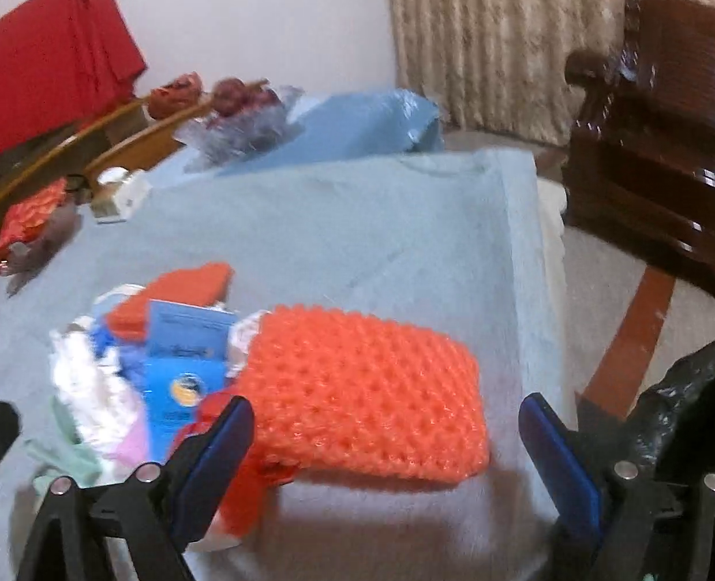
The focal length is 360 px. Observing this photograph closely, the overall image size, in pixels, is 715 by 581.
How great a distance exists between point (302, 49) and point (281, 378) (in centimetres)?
215.1

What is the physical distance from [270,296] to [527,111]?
2.058m

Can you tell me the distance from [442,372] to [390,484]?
6.1 cm

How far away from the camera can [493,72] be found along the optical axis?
1.700 metres

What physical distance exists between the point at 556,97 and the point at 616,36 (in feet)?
1.807

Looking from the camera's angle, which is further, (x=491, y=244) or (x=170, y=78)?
(x=170, y=78)

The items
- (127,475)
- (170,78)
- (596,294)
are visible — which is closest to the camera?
(127,475)

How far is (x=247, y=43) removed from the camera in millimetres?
1483

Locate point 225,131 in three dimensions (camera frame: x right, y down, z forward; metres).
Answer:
(-0.230, -0.272, 0.536)

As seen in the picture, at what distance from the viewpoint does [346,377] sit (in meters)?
0.133

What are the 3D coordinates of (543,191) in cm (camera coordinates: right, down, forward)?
(20.5, -11.2, 34.4)

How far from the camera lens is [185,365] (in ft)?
0.565

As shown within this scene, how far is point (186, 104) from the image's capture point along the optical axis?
1157mm

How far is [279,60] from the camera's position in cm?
165.1

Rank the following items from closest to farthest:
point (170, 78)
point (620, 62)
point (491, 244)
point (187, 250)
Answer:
point (491, 244) → point (187, 250) → point (620, 62) → point (170, 78)

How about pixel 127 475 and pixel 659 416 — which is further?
pixel 127 475

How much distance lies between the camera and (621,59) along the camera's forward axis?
0.933 metres

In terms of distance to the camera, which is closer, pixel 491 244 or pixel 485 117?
pixel 491 244

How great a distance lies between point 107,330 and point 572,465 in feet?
0.879

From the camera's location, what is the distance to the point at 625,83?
3.186 feet

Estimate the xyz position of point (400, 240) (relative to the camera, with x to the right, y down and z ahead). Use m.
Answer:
(0.036, -0.042, 0.291)

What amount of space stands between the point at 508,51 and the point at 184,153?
1804 millimetres

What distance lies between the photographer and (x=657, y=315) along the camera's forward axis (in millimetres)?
731
